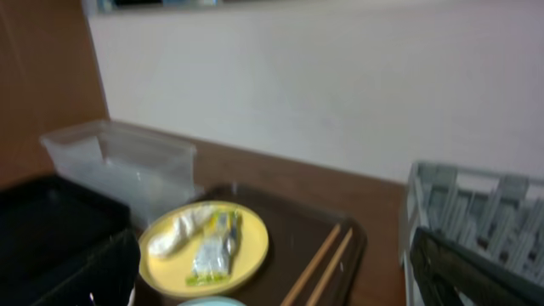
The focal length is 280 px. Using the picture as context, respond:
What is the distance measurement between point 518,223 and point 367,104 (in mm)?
313

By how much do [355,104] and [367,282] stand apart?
359 millimetres

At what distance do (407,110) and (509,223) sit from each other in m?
0.247

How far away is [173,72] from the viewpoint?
31.22 inches

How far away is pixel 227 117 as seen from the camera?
29.82 inches

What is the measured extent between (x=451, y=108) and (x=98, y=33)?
3.348 ft

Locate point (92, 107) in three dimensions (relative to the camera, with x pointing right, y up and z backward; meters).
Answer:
(-0.624, 0.155, -0.963)

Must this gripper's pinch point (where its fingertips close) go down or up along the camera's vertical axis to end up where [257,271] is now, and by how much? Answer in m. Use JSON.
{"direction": "down", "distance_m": 0.127}

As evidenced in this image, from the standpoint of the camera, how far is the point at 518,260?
0.375 meters

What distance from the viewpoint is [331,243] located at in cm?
42.0

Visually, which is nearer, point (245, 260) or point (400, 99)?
point (245, 260)

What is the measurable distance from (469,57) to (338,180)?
32.8 centimetres

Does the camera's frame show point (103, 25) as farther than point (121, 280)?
Yes

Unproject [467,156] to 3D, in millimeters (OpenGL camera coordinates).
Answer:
(378, -10, -523)

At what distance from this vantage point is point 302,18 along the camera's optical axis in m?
0.578

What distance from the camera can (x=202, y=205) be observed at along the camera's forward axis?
474 millimetres

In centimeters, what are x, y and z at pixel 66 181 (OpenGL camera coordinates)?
(-38.8, -5.7, -52.3)

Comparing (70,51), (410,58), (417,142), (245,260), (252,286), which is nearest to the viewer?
(252,286)

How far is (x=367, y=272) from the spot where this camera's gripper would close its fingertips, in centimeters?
33.5

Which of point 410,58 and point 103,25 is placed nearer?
point 410,58

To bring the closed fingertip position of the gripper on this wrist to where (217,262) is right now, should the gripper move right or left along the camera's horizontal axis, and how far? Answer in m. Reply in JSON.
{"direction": "left", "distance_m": 0.069}

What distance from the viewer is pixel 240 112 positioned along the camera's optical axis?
2.397 ft

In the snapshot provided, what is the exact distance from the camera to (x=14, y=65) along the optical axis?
76.9cm

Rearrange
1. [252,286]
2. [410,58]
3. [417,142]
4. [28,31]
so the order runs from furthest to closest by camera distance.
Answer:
[28,31] → [417,142] → [410,58] → [252,286]

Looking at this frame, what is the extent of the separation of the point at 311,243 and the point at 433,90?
0.364 metres

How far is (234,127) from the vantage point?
75.9 centimetres

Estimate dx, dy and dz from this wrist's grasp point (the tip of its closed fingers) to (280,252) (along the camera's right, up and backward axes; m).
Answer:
(0.016, -0.113, -0.311)
